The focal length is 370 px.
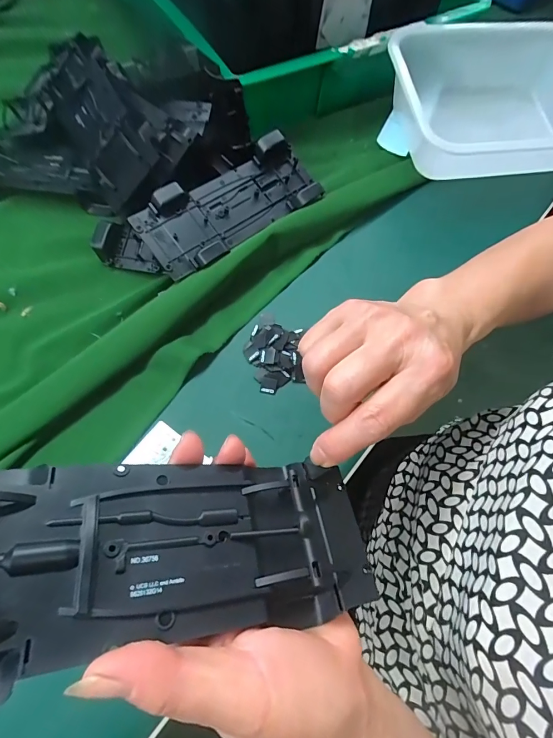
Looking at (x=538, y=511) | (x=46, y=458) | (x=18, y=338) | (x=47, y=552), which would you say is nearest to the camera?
(x=47, y=552)

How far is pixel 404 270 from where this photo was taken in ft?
1.402

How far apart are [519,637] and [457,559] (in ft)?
0.218

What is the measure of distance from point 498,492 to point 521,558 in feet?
0.152

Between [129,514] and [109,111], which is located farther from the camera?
[109,111]

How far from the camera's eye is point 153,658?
12.3 cm

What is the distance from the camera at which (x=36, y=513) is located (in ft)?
0.457

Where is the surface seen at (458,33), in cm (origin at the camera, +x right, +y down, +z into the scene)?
(21.4, -39.3, 43.4)

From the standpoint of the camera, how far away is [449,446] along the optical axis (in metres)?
0.331

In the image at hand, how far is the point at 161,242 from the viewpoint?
0.346 m

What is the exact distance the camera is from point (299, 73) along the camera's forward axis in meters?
0.403

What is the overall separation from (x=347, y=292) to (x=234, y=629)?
36.9cm

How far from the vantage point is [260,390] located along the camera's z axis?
33.1cm

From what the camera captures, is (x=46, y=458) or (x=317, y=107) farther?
(x=317, y=107)

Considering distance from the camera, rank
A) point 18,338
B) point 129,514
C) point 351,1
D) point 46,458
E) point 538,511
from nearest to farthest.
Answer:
point 129,514 → point 538,511 → point 46,458 → point 18,338 → point 351,1

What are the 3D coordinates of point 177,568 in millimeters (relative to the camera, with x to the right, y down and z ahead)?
(-40, 81, 150)

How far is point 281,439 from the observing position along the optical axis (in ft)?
1.031

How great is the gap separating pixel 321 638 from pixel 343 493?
0.072 m

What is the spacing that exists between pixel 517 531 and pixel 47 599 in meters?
0.221

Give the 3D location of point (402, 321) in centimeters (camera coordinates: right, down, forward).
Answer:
(6.5, -2.4, 19.0)

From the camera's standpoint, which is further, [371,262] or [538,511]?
[371,262]

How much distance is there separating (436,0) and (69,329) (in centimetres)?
67.8

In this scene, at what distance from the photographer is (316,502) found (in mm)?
204
